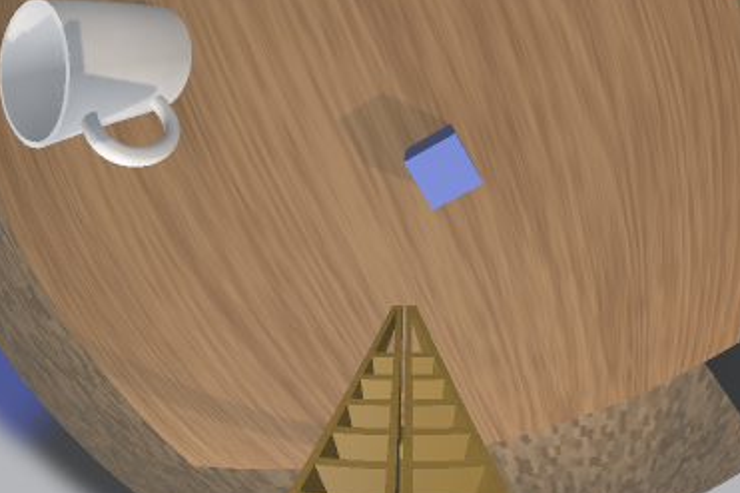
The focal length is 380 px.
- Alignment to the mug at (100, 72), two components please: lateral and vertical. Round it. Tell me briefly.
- 0.14m left and 0.07m up should do it.
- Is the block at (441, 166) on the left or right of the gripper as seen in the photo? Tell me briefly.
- The block at (441, 166)? right.
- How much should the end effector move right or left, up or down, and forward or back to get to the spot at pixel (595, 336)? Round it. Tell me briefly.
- To get to the spot at pixel (595, 336): 0.15m right, 0.13m down and 0.12m forward.
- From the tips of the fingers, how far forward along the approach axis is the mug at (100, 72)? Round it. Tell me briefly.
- 0.06m from the fingertips.
